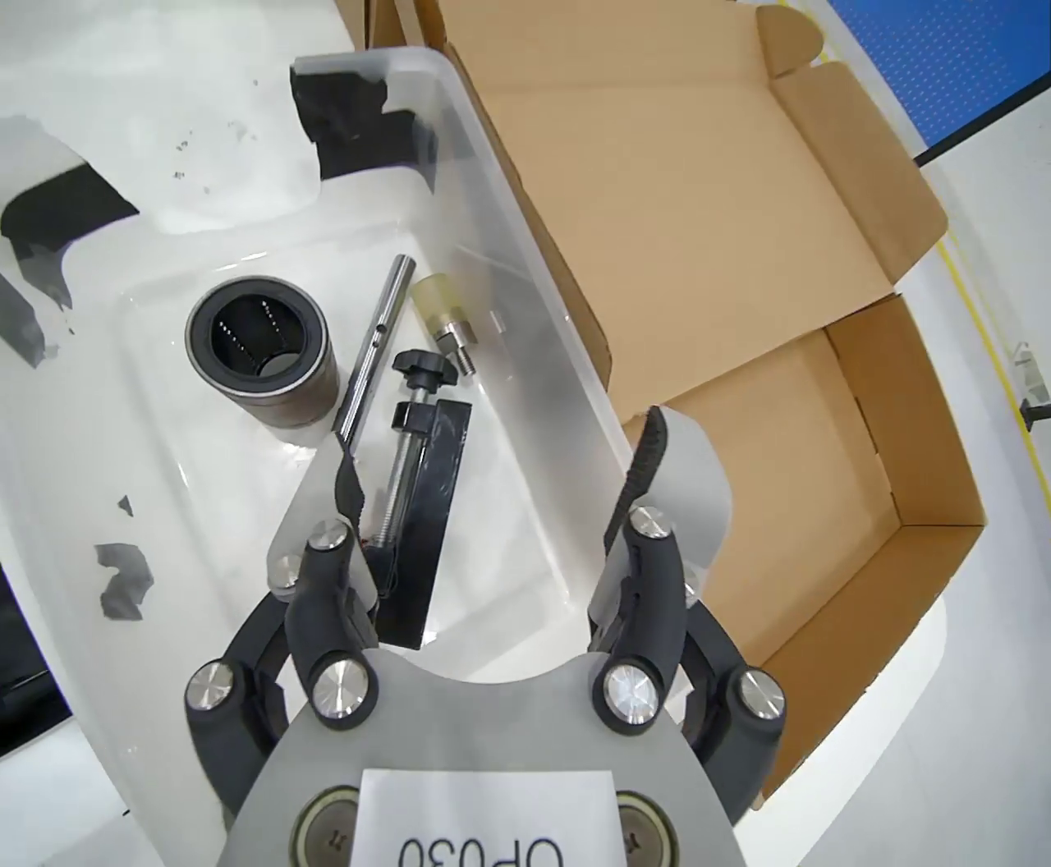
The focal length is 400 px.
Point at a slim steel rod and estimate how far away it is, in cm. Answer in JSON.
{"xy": [375, 344], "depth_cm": 22.4}
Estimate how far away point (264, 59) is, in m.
0.243
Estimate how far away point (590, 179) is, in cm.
23.2
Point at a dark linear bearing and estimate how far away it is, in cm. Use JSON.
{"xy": [258, 361], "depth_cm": 20.6}
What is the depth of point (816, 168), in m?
0.301
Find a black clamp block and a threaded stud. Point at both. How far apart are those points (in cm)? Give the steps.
Black clamp block: at (427, 509), depth: about 21.1 cm
Threaded stud: at (445, 318), depth: about 22.8 cm
Gap in the image plane: about 10.6 cm
Depth gap = 22.8 - 21.1 = 1.7 cm
Straight-line distance = sqrt(gap in the image plane^2 + depth gap^2) = sqrt(10.6^2 + 1.7^2) = 10.7 cm
